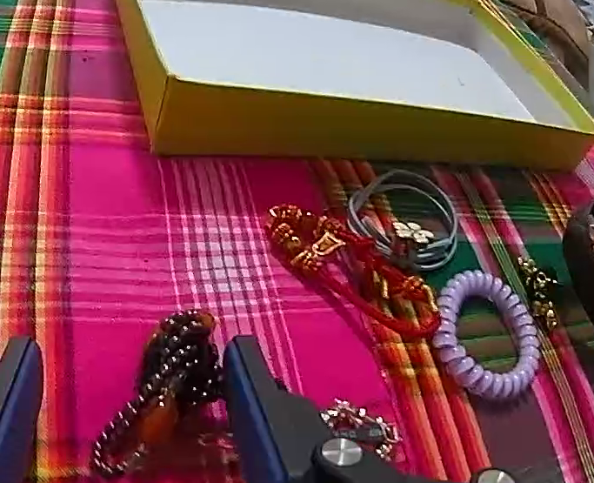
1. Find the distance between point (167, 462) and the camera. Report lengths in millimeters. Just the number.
125
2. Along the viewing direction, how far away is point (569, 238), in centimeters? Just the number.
21.4
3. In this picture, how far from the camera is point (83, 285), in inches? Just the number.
5.7
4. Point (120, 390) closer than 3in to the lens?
No
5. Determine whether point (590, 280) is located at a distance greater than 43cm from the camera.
No
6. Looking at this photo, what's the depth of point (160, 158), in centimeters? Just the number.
19.0
